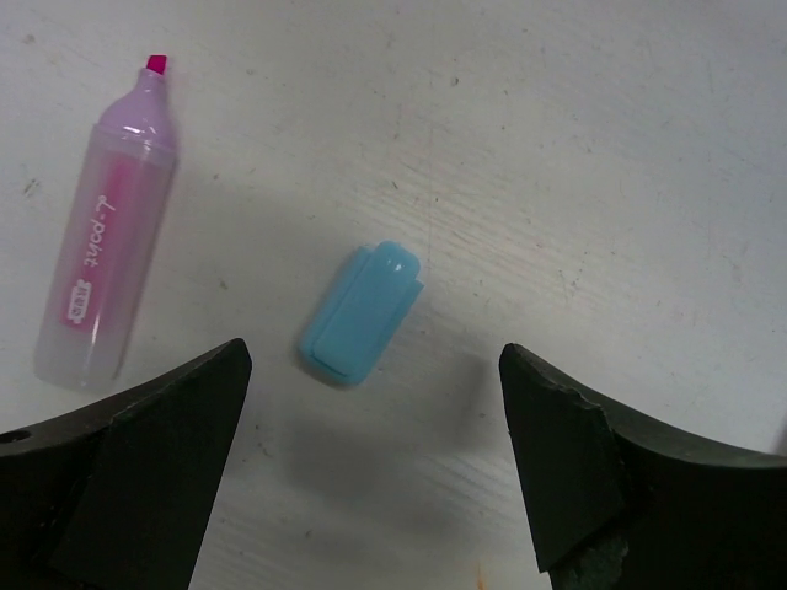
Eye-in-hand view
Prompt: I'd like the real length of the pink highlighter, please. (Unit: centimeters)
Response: about 11 cm

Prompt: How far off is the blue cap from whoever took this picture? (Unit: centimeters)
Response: about 14 cm

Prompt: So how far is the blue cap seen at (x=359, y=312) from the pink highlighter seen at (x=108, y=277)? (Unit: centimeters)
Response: about 8 cm

